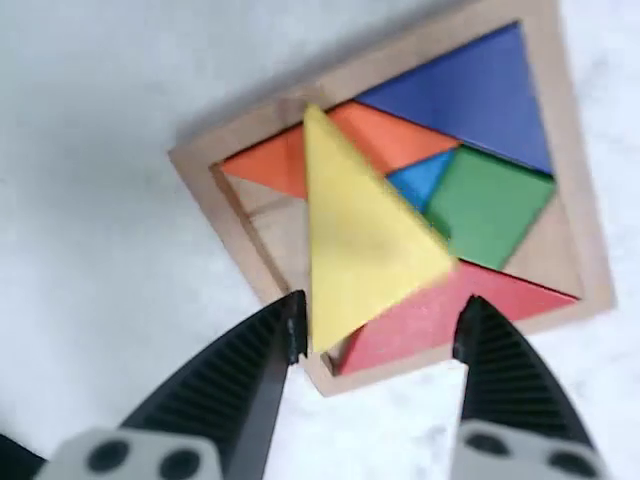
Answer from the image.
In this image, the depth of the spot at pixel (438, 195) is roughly 14 centimetres.
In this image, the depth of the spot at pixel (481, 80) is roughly 13 centimetres.
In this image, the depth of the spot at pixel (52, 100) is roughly 15 centimetres.
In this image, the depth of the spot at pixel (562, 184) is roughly 14 centimetres.
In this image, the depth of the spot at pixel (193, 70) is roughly 14 centimetres.
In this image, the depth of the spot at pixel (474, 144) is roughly 14 centimetres.
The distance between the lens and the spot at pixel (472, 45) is 12 centimetres.
